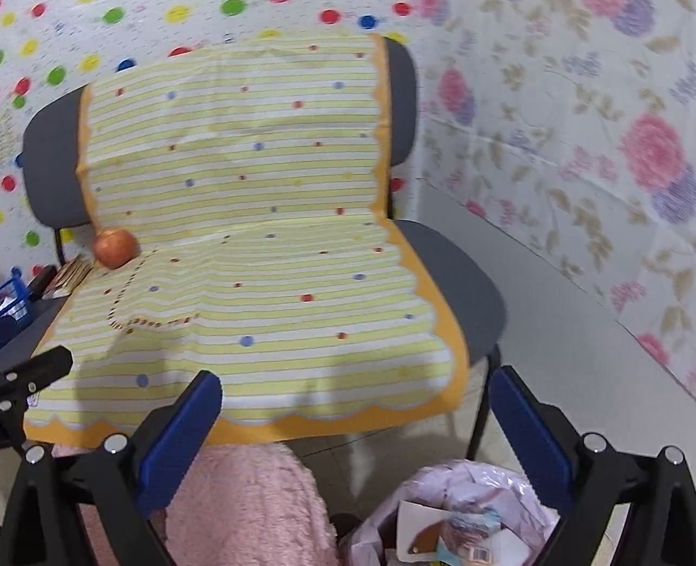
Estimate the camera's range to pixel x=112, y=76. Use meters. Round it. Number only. 0.42
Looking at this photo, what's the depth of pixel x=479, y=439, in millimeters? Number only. 457
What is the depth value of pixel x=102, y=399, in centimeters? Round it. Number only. 27
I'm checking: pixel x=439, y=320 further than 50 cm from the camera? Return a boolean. False
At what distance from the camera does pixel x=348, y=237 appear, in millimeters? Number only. 537
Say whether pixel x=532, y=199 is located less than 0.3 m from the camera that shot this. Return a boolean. False
